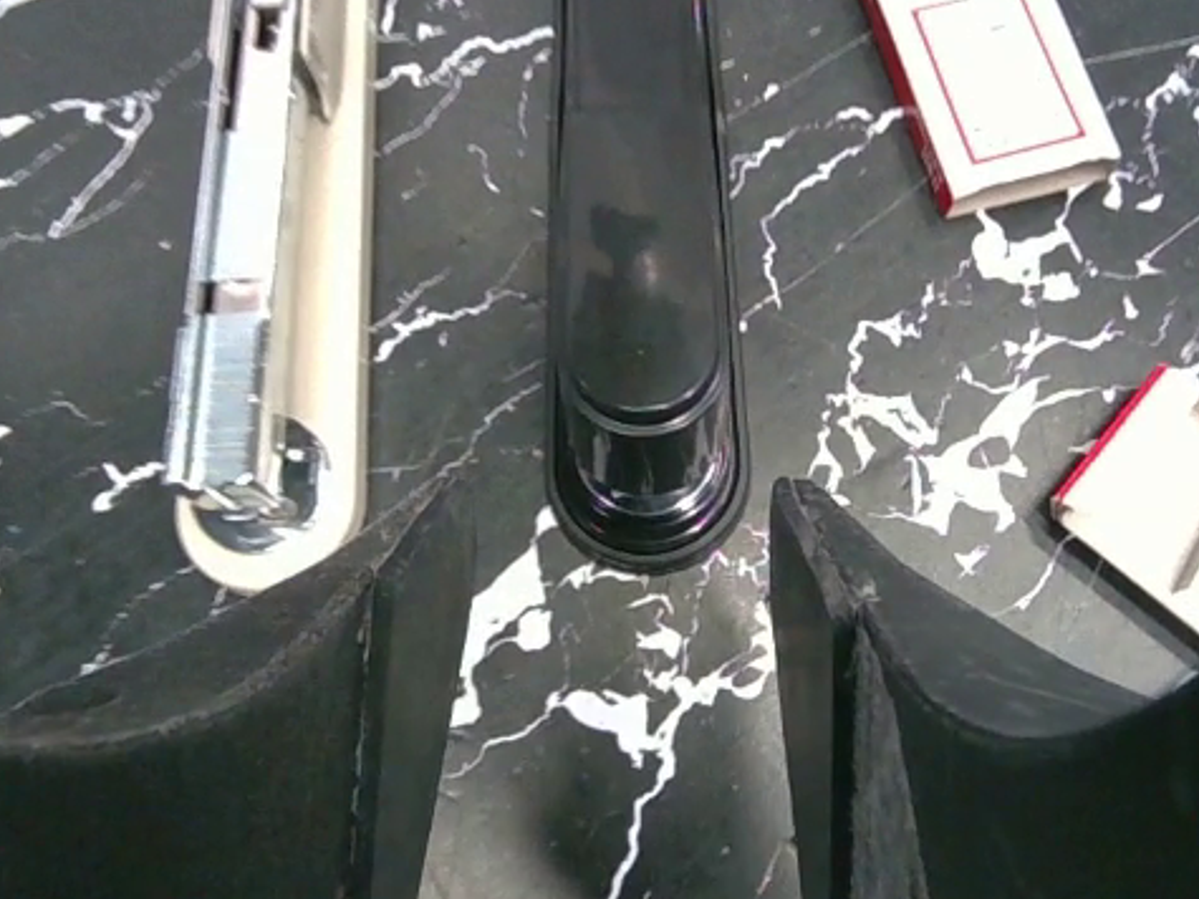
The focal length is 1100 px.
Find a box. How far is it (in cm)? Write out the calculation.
Pixel: (973, 34)
Edges: (898, 91), (1066, 29)
Size in the image = √((1066 - 898)² + (91 - 29)²) = 179 px
Real size ≈ 4.1 cm
Depth = focal length × real size / size in the image = 1100 × 4.1 / 179 = 25.2 cm
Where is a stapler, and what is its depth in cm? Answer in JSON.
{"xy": [266, 422], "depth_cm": 20.3}
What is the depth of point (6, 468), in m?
0.230
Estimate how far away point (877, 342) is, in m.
0.235
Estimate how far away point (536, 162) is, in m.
0.251
